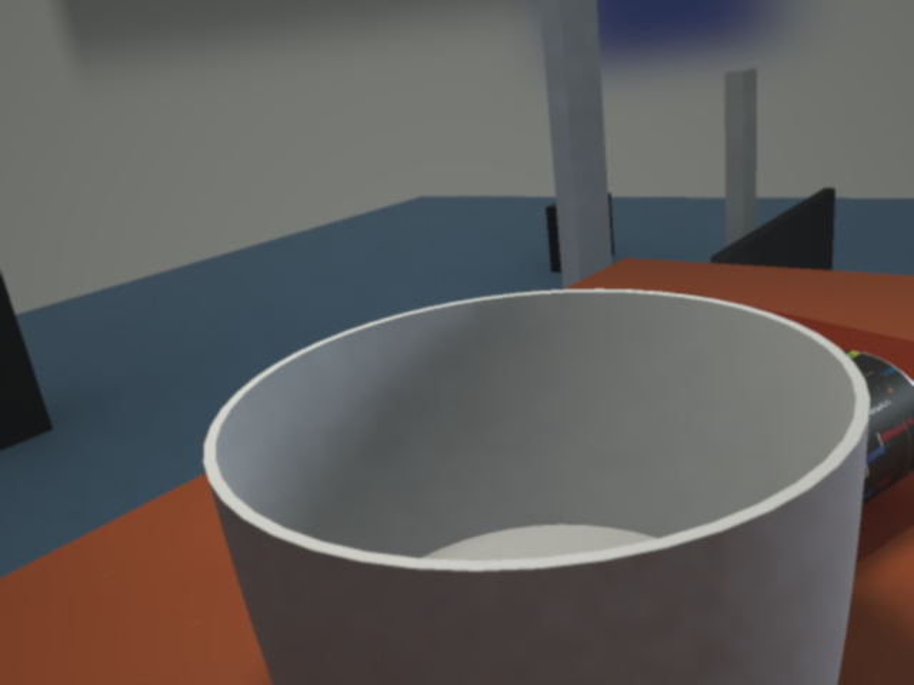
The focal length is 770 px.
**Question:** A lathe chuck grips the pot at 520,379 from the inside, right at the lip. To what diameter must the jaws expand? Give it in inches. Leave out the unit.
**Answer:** 8.5

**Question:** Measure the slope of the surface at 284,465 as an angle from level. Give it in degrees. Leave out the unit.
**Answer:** 87

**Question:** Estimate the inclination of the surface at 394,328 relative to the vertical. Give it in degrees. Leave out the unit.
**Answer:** 1

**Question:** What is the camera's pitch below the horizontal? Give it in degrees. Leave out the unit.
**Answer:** 19

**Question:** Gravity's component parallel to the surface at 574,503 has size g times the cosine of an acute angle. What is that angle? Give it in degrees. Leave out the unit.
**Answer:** 6

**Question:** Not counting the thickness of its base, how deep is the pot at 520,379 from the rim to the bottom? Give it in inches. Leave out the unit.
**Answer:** 5.0

